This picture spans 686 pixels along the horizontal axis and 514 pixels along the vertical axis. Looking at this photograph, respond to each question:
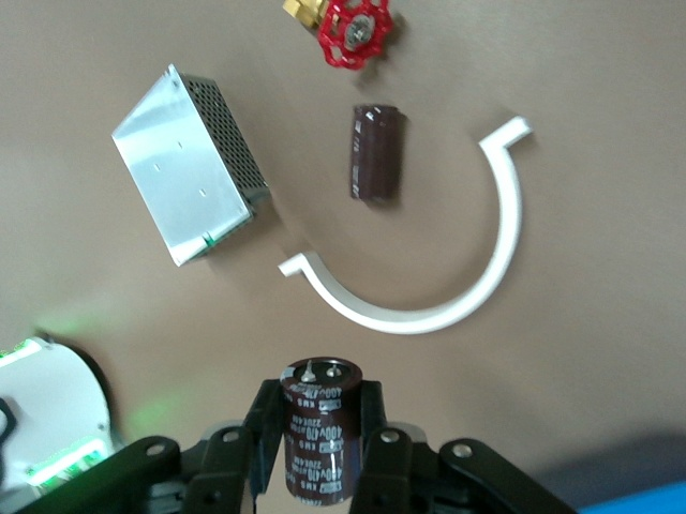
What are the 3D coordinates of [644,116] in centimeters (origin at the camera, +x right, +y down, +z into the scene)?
(16.2, -7.9, 22.4)

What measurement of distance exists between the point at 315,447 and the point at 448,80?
0.230 m

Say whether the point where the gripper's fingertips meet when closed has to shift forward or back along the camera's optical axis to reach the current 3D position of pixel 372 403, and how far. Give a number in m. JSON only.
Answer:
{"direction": "back", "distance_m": 0.023}

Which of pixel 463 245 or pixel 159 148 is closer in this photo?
pixel 463 245

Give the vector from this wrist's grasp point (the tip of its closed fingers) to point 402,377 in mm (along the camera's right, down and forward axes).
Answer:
(54, 29, 162)

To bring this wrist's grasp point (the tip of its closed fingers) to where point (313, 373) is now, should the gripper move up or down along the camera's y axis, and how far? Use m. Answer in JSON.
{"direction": "up", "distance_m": 0.021}

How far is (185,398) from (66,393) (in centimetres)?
15.6

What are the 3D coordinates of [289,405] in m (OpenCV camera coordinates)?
(-0.019, 0.050, 0.143)

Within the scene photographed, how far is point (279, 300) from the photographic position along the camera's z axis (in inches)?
14.33

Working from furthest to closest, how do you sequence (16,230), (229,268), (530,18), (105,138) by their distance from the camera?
1. (16,230)
2. (105,138)
3. (229,268)
4. (530,18)

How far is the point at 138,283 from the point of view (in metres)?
0.444

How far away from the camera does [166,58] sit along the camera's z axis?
0.361 m

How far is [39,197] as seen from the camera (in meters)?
0.490

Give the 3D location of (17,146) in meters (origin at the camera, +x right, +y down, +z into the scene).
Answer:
(-0.389, -0.137, 0.487)

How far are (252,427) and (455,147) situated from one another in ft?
0.710

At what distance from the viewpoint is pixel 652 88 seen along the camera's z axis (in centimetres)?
22.0

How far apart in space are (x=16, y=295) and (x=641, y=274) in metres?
0.705

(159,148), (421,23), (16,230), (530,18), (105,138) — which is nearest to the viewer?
(530,18)

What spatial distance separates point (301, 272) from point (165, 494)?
0.812ft

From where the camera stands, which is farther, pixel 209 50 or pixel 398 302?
pixel 209 50

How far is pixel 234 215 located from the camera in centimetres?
31.7

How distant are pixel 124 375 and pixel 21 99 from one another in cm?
33.6

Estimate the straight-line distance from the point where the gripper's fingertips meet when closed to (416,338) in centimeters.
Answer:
16.2

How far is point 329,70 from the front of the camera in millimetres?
298

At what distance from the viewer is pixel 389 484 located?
0.090 m

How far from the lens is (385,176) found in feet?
0.915

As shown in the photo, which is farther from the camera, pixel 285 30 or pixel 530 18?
pixel 285 30
